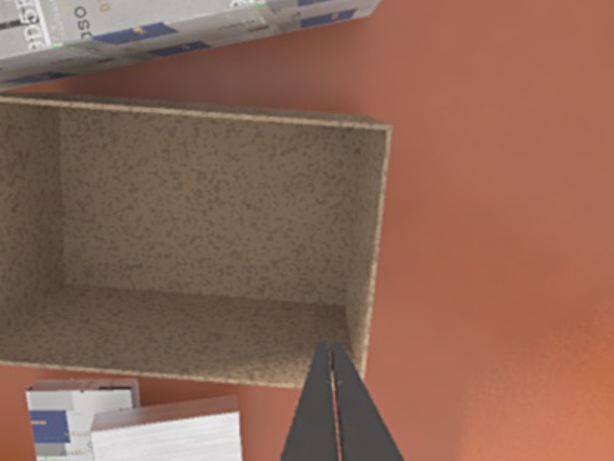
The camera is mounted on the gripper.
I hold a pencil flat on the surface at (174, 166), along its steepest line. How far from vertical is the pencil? ~90 deg
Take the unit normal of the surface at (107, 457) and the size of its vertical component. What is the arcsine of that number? ~77 deg
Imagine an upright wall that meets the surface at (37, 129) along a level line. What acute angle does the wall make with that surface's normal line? ~90 deg
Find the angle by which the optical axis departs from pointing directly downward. ~14 deg
